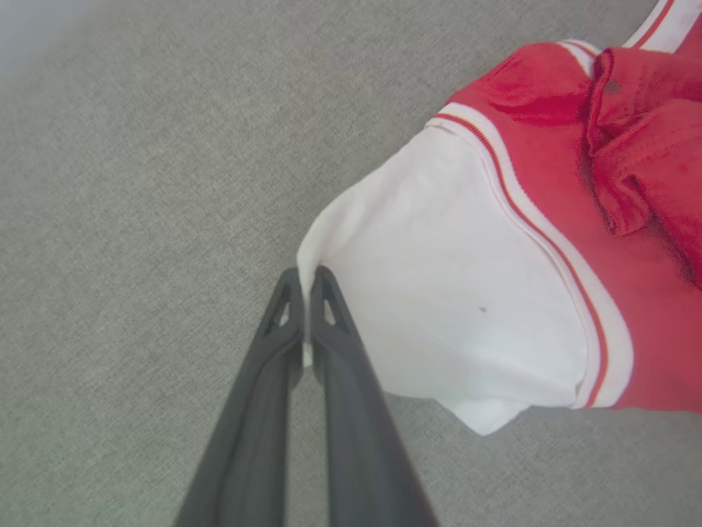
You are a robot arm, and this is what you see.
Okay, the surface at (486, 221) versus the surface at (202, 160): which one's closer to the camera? the surface at (486, 221)
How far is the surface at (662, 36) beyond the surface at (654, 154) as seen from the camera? ~4.8 cm
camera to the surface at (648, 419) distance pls ~18.9 cm
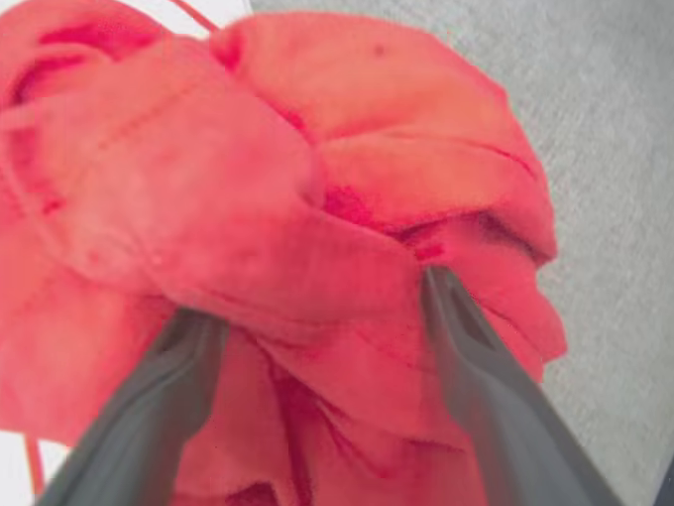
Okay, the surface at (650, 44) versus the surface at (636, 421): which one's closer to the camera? the surface at (636, 421)
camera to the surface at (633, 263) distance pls ~19.3 cm
